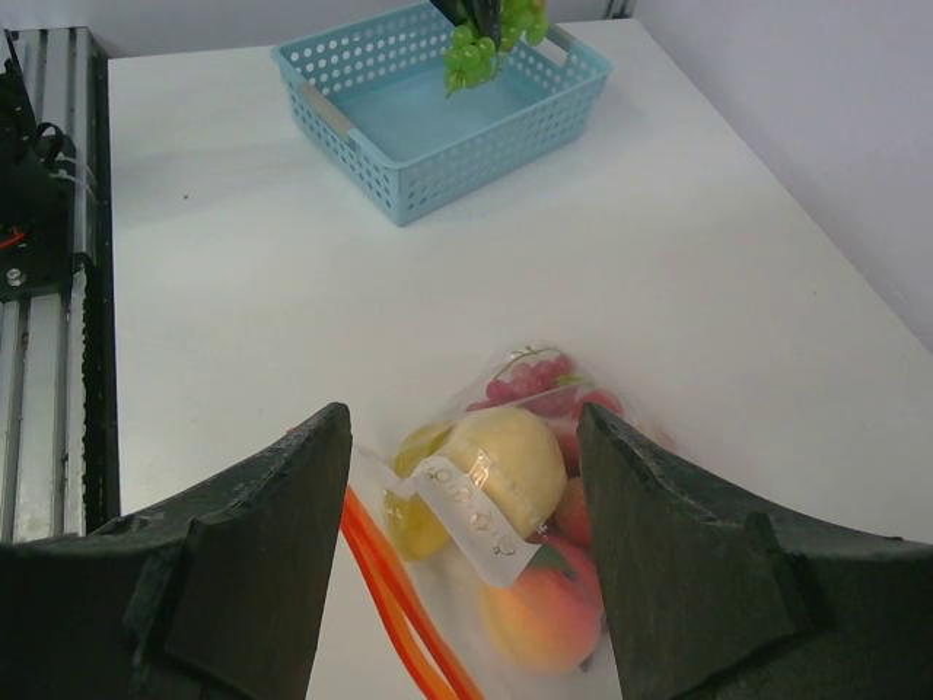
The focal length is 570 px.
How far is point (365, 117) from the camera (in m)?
0.627
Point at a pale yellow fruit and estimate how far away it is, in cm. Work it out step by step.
Pixel: (503, 445)
Edge pixels: (468, 415), (557, 504)
Size in pixels = sqrt((557 - 468)**2 + (504 - 415)**2) = 126 px
Physical size ~ 7.3 cm
Distance from the camera = focal length * physical size / size in pixels = 570 * 7.3 / 126 = 33.0 cm
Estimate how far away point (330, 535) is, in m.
0.123
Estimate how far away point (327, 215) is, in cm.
54.9
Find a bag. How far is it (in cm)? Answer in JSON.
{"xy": [468, 535], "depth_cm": 29.5}
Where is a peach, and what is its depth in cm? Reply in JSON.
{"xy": [543, 620], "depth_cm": 31.1}
